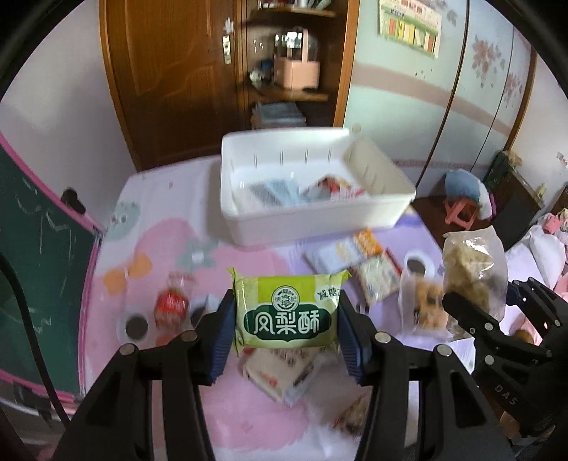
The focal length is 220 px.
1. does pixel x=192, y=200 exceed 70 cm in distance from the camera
nope
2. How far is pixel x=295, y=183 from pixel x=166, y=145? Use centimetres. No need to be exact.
139 cm
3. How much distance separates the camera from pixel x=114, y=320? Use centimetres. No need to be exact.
25 cm
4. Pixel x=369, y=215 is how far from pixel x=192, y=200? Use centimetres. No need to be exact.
34 cm
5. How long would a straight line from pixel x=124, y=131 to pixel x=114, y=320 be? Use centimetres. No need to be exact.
150 cm
